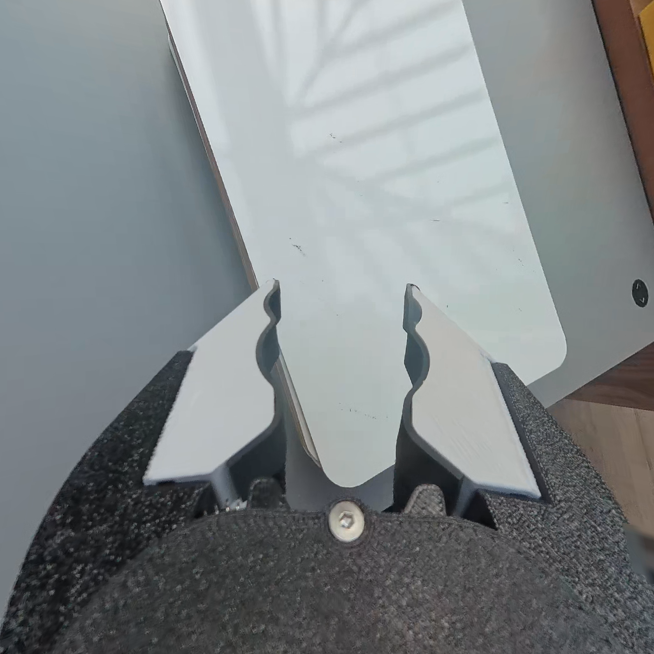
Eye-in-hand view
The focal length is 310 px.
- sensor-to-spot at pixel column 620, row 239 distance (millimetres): 367
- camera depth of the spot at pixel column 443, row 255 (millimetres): 225
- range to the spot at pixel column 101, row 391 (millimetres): 184
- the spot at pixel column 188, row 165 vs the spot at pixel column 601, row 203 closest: spot at pixel column 188, row 165
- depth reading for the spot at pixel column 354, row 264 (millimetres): 200
